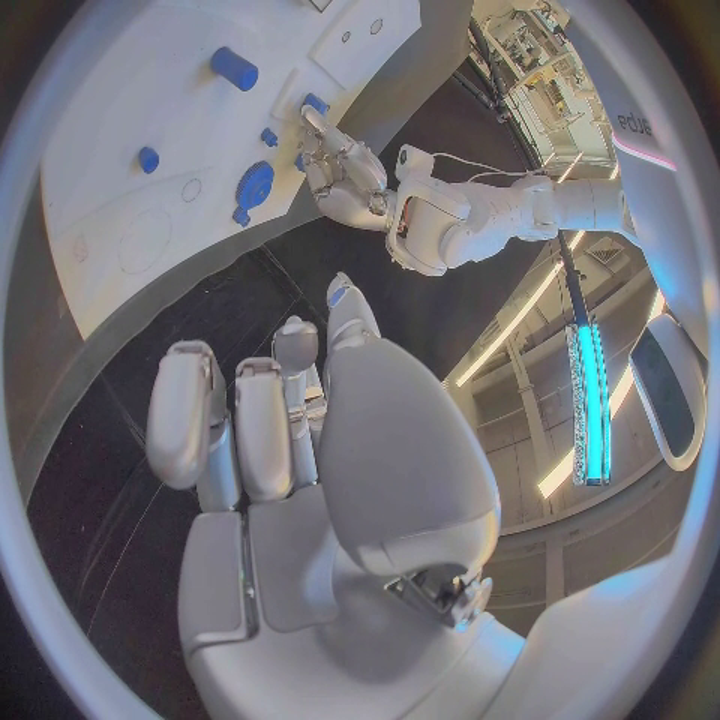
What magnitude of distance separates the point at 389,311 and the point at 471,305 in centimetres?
55.7

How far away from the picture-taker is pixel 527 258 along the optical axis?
104.0 cm

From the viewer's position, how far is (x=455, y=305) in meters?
1.135

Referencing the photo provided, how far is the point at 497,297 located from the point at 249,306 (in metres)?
1.436

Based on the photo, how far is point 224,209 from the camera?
0.671 ft

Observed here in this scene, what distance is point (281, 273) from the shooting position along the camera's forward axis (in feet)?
2.566

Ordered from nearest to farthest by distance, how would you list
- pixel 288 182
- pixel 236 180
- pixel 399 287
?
pixel 236 180
pixel 288 182
pixel 399 287

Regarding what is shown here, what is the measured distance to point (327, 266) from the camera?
0.897 meters

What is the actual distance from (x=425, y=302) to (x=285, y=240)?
0.796 m

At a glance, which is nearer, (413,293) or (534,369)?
(413,293)

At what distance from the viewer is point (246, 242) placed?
0.327 meters

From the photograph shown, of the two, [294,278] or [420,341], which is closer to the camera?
[294,278]

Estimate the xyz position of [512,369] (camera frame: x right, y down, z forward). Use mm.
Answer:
(2118, 111, 2213)

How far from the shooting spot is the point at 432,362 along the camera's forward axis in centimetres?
127.3

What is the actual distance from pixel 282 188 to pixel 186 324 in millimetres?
573

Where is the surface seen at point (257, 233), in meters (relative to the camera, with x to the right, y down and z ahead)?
(-0.188, -0.197, 0.338)

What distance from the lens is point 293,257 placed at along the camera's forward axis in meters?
0.809

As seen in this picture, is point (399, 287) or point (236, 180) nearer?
point (236, 180)

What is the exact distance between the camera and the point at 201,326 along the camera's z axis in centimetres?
61.6

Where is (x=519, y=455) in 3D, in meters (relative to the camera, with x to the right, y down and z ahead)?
(2.204, 1.021, 2.033)

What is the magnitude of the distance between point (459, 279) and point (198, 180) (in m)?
1.252

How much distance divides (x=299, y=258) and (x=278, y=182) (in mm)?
582

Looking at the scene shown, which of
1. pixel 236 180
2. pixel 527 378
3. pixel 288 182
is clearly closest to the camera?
pixel 236 180
